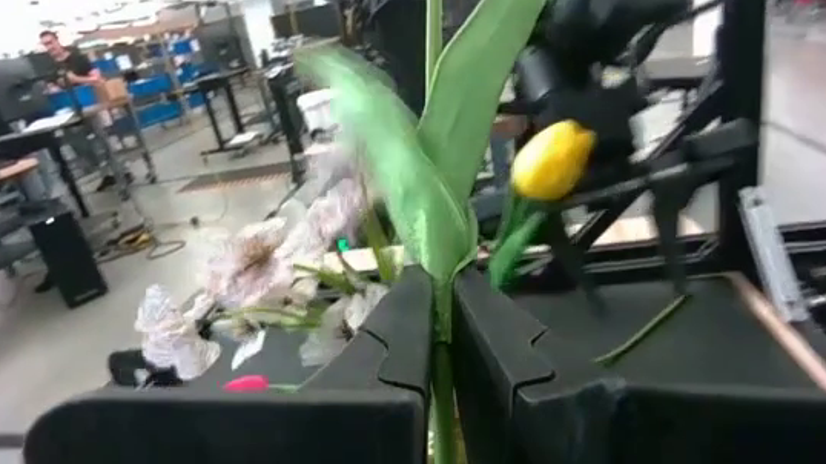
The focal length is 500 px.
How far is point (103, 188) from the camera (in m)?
4.860
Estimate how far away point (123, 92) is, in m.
5.071
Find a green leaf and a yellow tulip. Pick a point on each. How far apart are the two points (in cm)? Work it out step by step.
Green leaf: at (475, 65), depth ≈ 12.2 cm
Yellow tulip: at (553, 155), depth ≈ 30.2 cm
Gap in the image plane ≈ 7.7 cm
Depth gap = 30.2 − 12.2 = 18.0 cm
Total distance = √(gap in the image plane² + depth gap²) = √(7.7² + 18.0²) = 19.6 cm
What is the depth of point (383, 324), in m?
0.076
